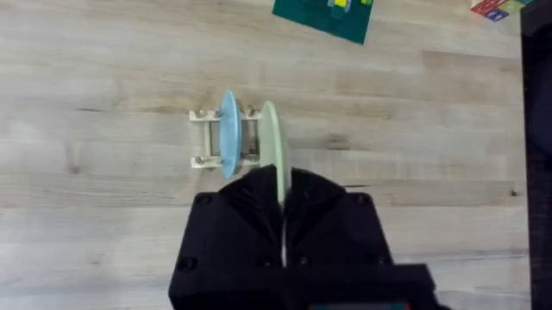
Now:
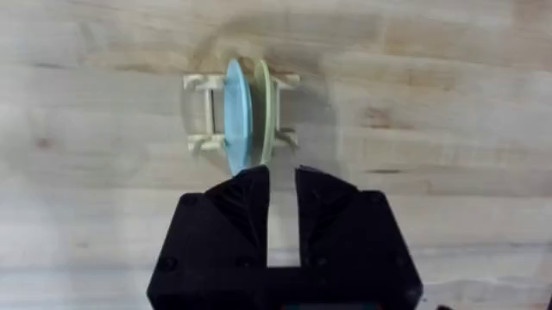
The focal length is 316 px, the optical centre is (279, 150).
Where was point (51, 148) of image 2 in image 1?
[80, 173]
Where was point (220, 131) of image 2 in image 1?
[216, 154]
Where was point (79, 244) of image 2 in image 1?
[92, 261]
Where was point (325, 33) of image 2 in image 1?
[292, 81]
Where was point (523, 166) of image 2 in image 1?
[466, 178]
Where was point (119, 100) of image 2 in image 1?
[139, 133]
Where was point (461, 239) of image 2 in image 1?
[431, 247]
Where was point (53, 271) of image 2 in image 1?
[64, 290]
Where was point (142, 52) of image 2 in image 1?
[159, 98]
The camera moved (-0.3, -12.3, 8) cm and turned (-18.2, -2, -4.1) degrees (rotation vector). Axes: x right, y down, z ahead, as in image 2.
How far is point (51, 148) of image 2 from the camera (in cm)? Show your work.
Same point in image 1: (80, 173)
Lens distortion: small
Corrected for the turn = (80, 173) rotated by (18.2, 2, 4.1) degrees = (91, 57)
Shift in y = 57 - 148 = -91 px
Pixels from centre = 57 - 150 = -93 px
Depth = (focal length · move down - pixels from centre · move ahead) / shift = (316 · (-12.3) - (-93) · 8) / (-91) = (-3886.8 - (-744)) / (-91) = -3142.8 / (-91) = 34.5 cm
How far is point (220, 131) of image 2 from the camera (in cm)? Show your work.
Same point in image 1: (216, 154)
Lens distortion: small
Corrected for the turn = (216, 154) rotated by (18.2, 2, 4.1) degrees = (228, 46)
Shift in y = 46 - 131 = -85 px
Pixels from centre = 46 - 150 = -104 px
Depth = (focal length · move down - pixels from centre · move ahead) / shift = (316 · (-12.3) - (-104) · 8) / (-85) = (-3886.8 - (-832)) / (-85) = -3054.8 / (-85) = 35.9 cm
